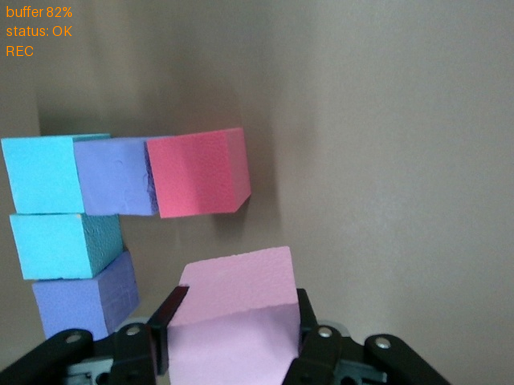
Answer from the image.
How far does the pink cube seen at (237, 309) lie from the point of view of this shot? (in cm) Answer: 12.6 cm
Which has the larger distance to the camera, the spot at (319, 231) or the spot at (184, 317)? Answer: the spot at (319, 231)
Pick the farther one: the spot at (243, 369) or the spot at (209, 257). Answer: the spot at (209, 257)
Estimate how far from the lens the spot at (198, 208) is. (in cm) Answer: 22.7 cm
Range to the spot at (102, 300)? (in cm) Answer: 25.9 cm
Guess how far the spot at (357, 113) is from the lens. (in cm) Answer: 24.9 cm
